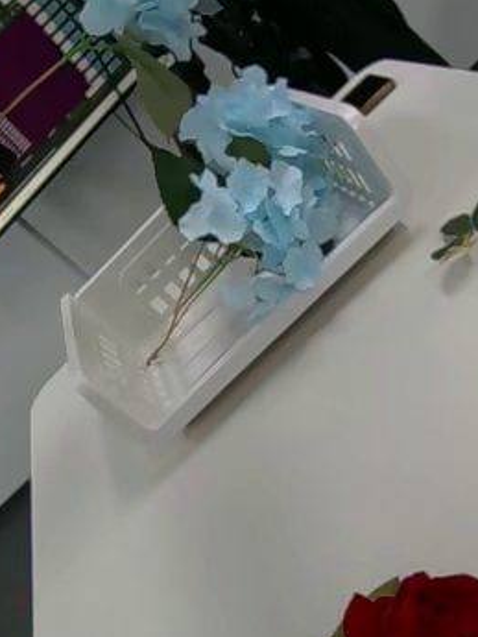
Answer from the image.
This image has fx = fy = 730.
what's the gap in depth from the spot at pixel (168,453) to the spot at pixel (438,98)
About 11.0 cm
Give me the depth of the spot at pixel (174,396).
About 78.3 cm
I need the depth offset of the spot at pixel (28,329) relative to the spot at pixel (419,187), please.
About 179.7 cm
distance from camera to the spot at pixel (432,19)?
About 240.5 cm
